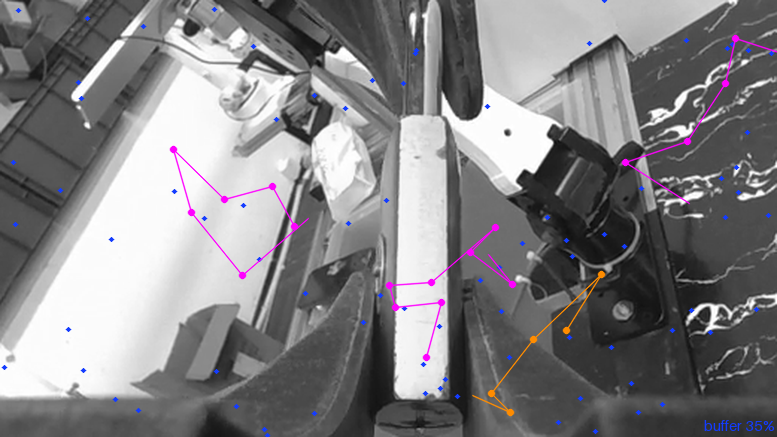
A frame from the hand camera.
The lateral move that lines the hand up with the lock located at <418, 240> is 0.5 centimeters right.
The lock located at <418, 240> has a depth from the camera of 10.8 centimeters.
